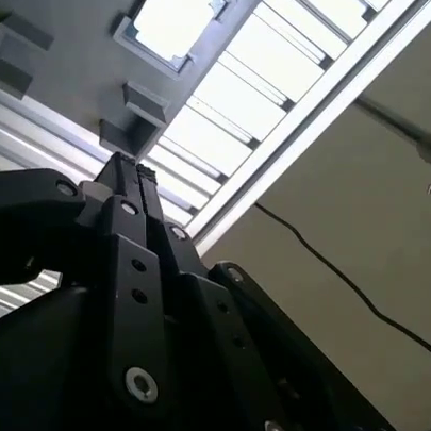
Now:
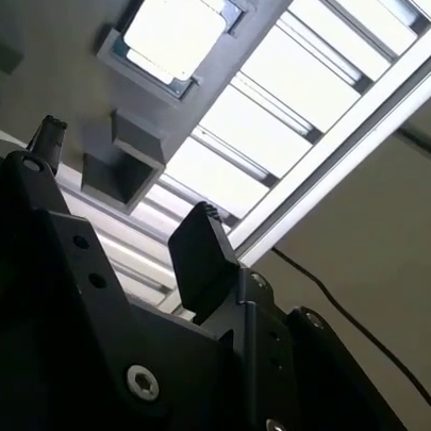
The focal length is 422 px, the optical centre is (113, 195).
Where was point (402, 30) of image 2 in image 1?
[355, 18]
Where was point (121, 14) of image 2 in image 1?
[132, 4]
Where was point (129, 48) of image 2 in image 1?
[137, 31]
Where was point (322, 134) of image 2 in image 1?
[294, 104]
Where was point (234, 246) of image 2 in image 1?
[222, 202]
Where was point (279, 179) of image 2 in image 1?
[260, 142]
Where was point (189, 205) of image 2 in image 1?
[186, 165]
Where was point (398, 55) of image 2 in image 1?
[352, 39]
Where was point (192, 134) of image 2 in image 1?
[187, 103]
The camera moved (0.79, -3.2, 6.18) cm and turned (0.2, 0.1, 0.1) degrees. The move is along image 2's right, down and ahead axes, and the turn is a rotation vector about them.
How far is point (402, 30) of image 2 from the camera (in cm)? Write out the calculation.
In image 1: (355, 18)
Lens distortion: too large to triangulate
Depth ≈ 23.7 cm
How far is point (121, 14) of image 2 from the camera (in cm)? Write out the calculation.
In image 1: (132, 4)
Lens distortion: small
With the camera's turn undone = (132, 4) rotated by (-0.2, -0.1, -0.1) degrees = (131, 6)
Shift in x = 131 - 121 = 10 px
Pixels from centre = 131 - 113 = 18 px
Depth = (focal length * move right - pixels from centre * move ahead) / shift = (422 * 0.79 - 18 * 6.18) / 10 = (333.38 - 111.24) / 10 = 222.14 / 10 = 22.2 cm
